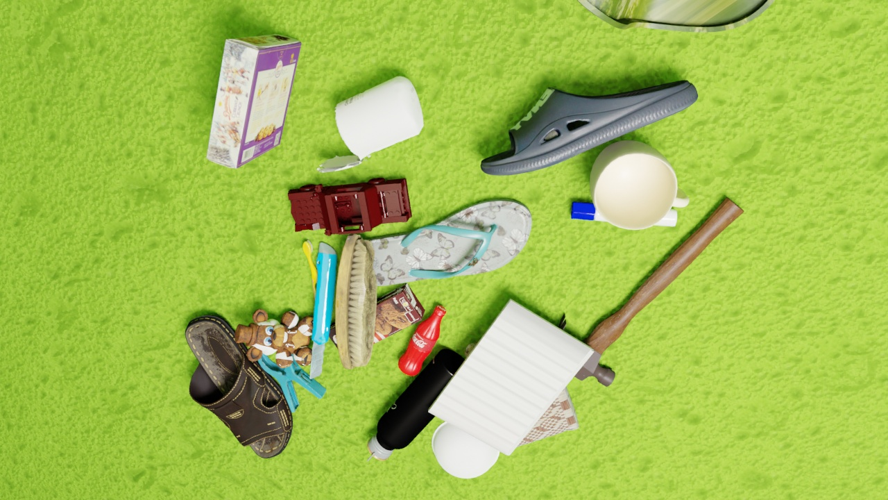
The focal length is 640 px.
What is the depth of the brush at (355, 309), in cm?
89.7
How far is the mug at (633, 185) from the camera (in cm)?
78.5
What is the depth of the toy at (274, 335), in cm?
95.7
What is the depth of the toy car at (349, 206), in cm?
87.5
